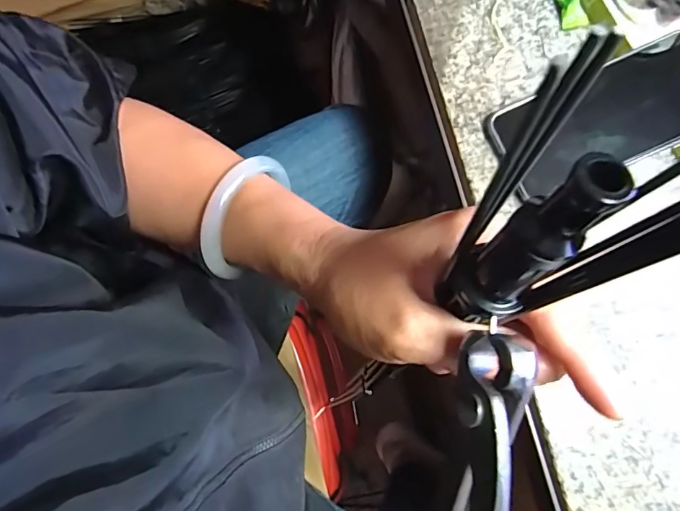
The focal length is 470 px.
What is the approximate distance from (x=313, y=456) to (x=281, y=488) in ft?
0.707

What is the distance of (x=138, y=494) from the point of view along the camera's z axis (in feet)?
0.679

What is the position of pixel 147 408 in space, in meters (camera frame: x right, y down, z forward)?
(-0.090, 0.072, 0.224)

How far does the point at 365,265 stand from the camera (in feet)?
0.606

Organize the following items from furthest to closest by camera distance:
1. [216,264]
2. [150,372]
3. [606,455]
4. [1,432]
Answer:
[606,455] > [216,264] > [150,372] > [1,432]

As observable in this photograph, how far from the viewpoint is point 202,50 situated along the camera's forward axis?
1169 mm

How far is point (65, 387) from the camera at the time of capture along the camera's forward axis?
186 mm

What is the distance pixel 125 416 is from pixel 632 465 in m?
0.315

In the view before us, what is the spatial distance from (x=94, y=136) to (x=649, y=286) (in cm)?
37.0

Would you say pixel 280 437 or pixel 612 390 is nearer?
pixel 612 390

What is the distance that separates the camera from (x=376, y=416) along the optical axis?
1.010m

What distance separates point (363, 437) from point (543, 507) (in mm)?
467

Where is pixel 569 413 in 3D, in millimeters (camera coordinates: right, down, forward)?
(155, 107, 316)

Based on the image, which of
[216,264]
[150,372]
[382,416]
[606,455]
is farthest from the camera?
[382,416]

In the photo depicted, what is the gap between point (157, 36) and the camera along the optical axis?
1177 millimetres

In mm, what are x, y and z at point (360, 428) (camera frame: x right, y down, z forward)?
(44, 373, 1017)

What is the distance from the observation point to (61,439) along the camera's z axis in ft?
0.606

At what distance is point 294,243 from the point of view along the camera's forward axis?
21.3 centimetres

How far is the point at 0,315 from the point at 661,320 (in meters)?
0.383

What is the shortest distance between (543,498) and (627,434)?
3.010 feet

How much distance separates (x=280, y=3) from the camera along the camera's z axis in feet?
3.698

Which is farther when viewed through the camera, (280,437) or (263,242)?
(280,437)

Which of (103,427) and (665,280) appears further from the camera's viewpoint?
(665,280)
